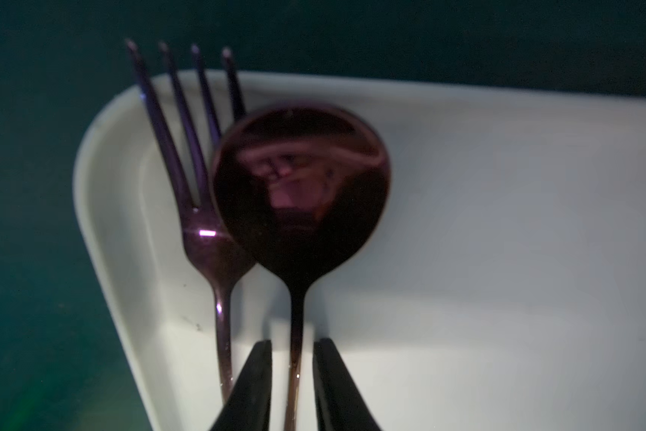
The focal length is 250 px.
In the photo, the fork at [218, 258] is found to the left of the gripper.
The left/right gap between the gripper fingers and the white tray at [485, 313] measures 2.5 inches to the right.
